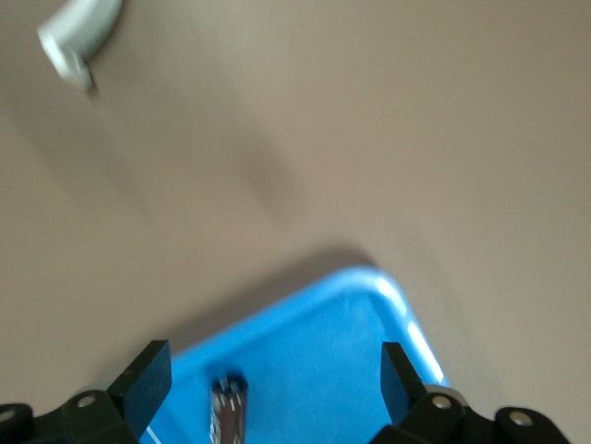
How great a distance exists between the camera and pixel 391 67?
258 millimetres

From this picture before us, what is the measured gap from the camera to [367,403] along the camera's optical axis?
298mm

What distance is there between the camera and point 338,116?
26.2 cm

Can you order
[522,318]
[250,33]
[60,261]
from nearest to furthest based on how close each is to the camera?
[250,33]
[60,261]
[522,318]

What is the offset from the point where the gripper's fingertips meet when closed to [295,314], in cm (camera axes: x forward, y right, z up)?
(9.1, 0.9, -0.1)

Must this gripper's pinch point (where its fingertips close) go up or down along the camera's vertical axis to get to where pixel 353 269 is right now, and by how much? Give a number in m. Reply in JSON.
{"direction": "up", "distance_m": 0.028}

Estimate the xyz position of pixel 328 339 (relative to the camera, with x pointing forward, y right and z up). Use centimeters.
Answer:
(28.8, 2.4, -9.1)

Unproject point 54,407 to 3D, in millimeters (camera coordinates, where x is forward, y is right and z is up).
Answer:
(295, -203, -150)

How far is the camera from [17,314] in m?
0.280

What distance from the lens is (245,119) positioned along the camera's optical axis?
26.1 centimetres

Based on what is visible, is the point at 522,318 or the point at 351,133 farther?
the point at 522,318

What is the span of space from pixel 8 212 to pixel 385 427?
1.000 feet

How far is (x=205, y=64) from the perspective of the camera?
25.3 centimetres

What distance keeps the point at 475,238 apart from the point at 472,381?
0.411 feet

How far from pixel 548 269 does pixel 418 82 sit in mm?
184

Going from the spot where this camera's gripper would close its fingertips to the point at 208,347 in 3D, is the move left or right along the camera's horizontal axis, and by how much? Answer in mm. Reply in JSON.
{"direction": "left", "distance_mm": 55}

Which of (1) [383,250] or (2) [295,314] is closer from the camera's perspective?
(2) [295,314]

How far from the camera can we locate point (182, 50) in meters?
0.251

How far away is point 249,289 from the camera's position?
0.927ft

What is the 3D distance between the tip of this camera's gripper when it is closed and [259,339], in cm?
12.6

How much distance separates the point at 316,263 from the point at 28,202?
0.222 metres

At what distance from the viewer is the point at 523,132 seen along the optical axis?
269 mm

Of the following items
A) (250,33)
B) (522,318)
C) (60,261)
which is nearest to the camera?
(250,33)

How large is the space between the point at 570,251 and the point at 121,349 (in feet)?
1.219

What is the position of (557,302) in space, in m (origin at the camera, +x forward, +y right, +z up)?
(0.294, 0.214, -0.063)

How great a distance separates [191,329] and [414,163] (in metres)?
0.218
